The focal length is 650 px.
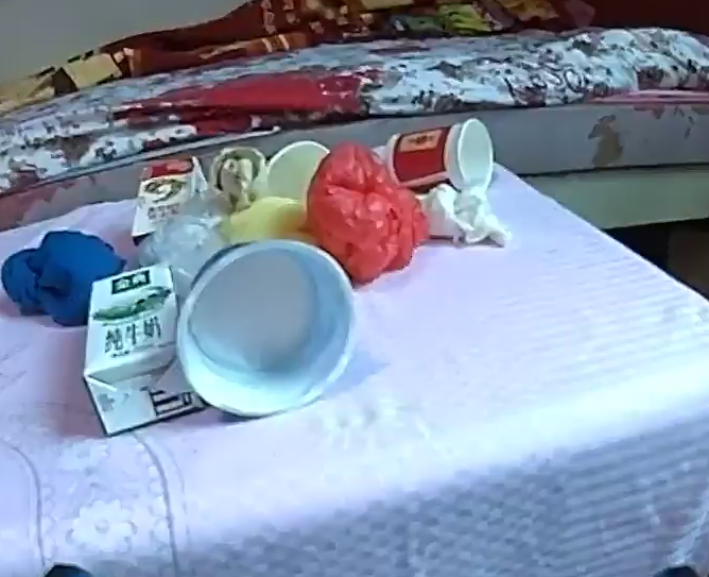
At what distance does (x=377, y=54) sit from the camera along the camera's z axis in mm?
1128

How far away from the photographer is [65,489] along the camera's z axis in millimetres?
271

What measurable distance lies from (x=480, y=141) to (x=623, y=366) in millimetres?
317

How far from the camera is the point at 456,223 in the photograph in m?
0.467

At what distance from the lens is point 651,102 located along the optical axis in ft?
2.939

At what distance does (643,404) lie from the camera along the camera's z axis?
0.290m

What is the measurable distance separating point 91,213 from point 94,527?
0.504 meters

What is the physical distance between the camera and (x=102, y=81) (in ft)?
4.730

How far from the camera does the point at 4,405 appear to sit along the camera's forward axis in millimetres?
346

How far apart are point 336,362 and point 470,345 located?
0.078 m

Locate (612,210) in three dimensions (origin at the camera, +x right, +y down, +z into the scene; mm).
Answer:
(403, -131, 963)

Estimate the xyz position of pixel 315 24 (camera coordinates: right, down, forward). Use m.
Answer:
(-0.102, -0.699, 1.617)

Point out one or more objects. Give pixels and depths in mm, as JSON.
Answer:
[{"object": "milk carton", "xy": [134, 348], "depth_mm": 304}, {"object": "pink cloth", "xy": [408, 470], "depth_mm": 272}, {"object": "bed", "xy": [386, 87], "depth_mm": 817}, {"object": "red plastic bag", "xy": [365, 211], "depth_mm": 389}, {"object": "blue crumpled cloth", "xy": [59, 275], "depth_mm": 431}, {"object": "white crumpled tissue", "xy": [468, 217], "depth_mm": 465}]

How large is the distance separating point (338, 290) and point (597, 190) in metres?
0.749

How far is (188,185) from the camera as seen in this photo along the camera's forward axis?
53.9 cm

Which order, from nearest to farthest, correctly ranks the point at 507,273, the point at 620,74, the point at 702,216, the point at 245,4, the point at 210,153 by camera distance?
the point at 507,273 < the point at 210,153 < the point at 620,74 < the point at 702,216 < the point at 245,4

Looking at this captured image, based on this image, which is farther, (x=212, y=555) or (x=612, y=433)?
(x=612, y=433)

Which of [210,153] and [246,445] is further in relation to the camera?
[210,153]
